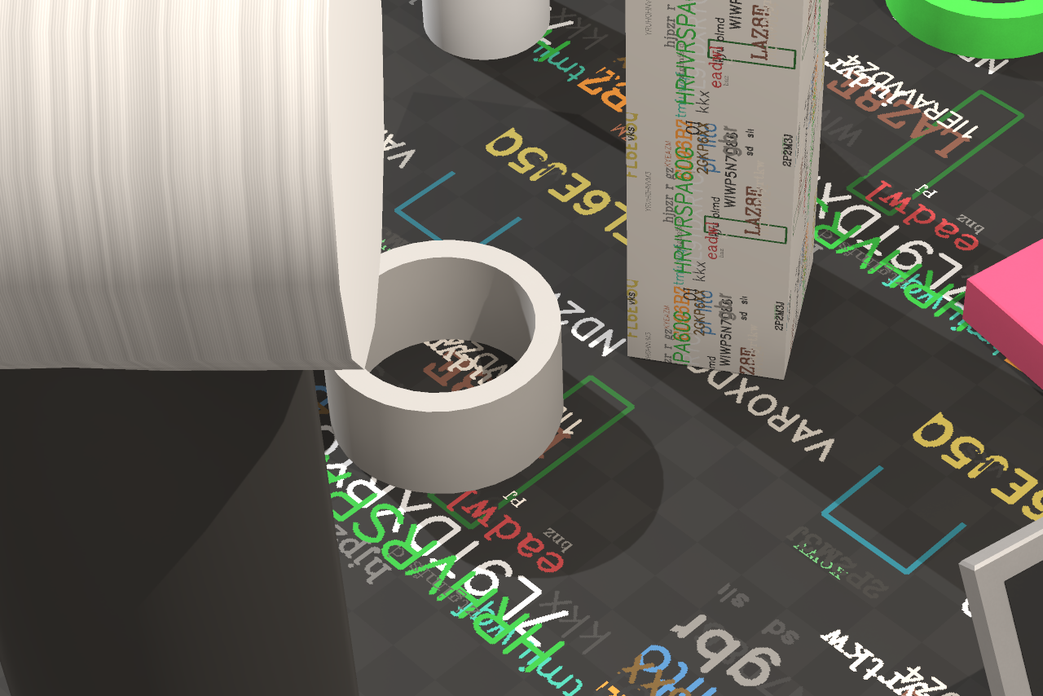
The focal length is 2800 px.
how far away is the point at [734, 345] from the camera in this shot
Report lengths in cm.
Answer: 114.4 cm
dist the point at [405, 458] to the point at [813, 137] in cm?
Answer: 20.8 cm
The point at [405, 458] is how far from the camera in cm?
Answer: 110.3 cm
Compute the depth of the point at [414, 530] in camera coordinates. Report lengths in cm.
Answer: 110.2 cm
